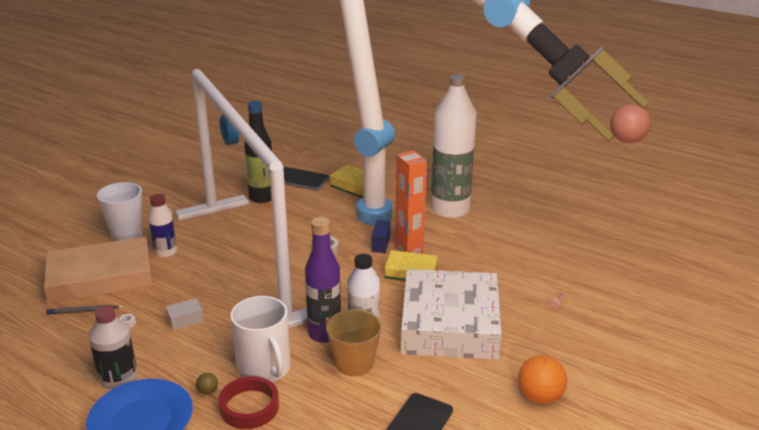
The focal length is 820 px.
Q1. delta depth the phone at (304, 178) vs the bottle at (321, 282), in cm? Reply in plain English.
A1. Roughly 57 cm.

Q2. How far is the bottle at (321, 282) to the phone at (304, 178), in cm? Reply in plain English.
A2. 61 cm or so.

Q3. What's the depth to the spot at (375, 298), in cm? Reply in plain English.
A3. Close to 142 cm.

